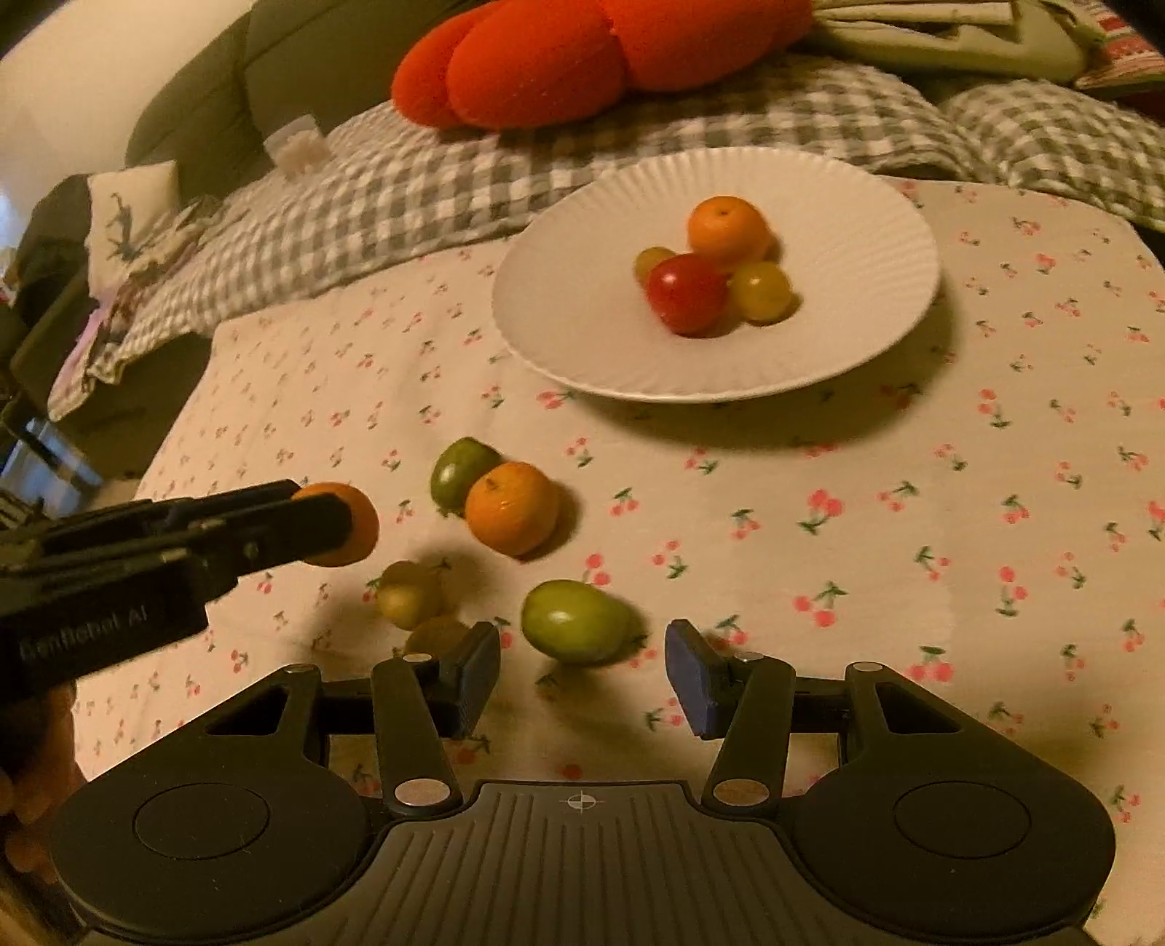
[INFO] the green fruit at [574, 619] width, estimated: 4 centimeters
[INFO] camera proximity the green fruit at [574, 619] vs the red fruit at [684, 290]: The green fruit
